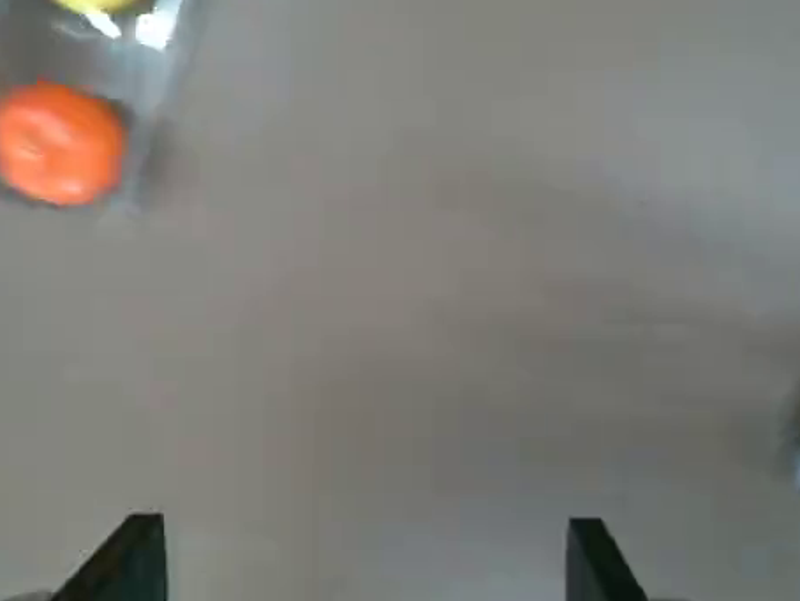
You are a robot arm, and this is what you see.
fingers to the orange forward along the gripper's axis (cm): 28.7
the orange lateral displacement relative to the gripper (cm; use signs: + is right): -21.7
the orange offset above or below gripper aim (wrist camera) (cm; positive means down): -12.1
